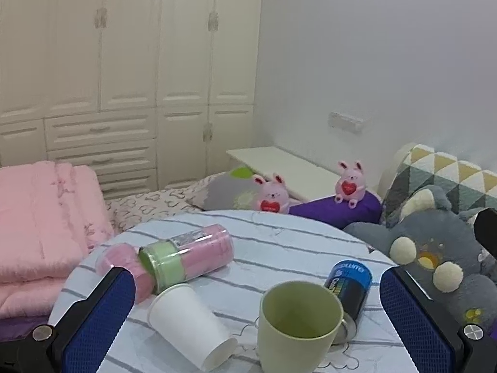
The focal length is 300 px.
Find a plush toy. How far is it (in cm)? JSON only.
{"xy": [351, 185], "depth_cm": 102.7}
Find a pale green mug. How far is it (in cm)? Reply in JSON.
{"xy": [300, 315], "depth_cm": 29.6}
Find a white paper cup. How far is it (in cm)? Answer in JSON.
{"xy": [177, 313], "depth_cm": 28.5}
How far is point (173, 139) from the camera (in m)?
2.051
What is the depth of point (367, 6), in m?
1.247
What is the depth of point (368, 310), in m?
0.375
